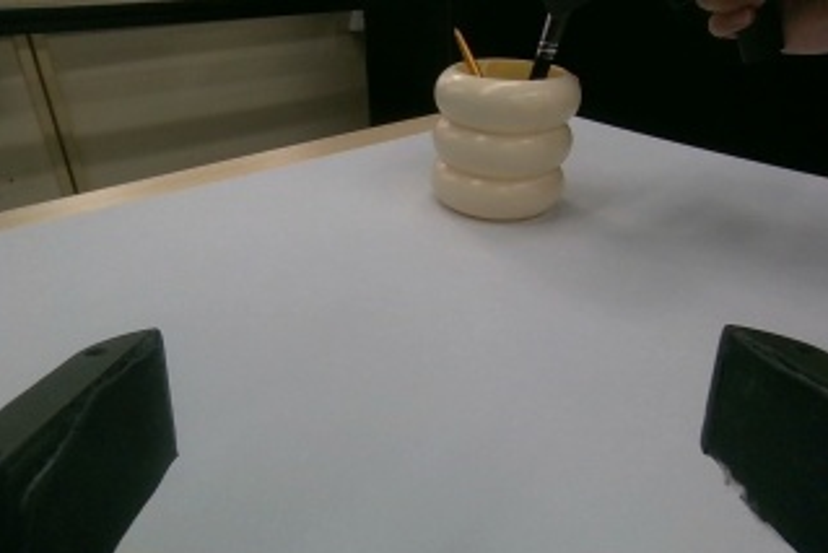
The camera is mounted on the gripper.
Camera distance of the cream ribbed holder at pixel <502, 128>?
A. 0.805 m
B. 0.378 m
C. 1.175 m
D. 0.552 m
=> B. 0.378 m
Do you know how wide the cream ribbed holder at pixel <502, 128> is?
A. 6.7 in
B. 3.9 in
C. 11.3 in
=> B. 3.9 in
